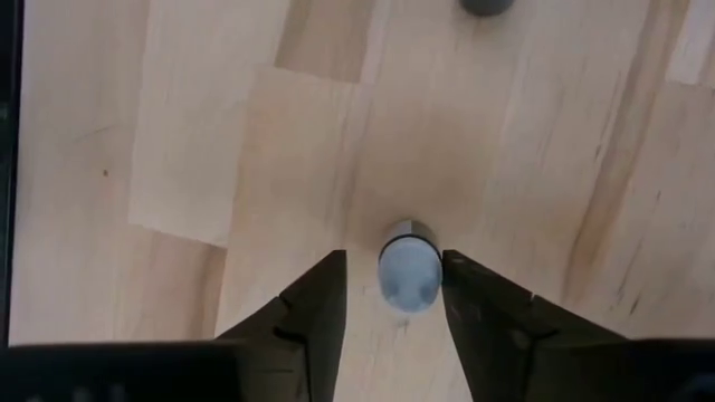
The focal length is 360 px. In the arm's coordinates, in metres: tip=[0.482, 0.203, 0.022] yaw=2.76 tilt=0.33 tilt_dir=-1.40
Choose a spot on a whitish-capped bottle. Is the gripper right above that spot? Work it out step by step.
Whitish-capped bottle: at (408, 274)
Going straight down, the gripper lands at: (398, 263)
Offset right in the image ≈ 0.004 m
Offset up in the image ≈ 0.001 m
Image right, in the arm's axes = (cos(yaw), sin(yaw)) = (cos(2.76), sin(2.76)) = (-0.928, 0.372)
Image up, in the arm's axes = (-sin(yaw), cos(yaw)) = (-0.372, -0.928)
Move = offset right × image right + offset up × image up = 0.004 × (-0.928, 0.372) + 0.001 × (-0.372, -0.928) = (-0.004, 0.001) m
Target = tip + move = (0.482, 0.203) + (-0.004, 0.001) = (0.478, 0.204) m
Length of the move = √((-0.004)² + 0.001²) = 0.004 m
Lined up (within 0.02 m)? 0.004 < 0.02, so yes
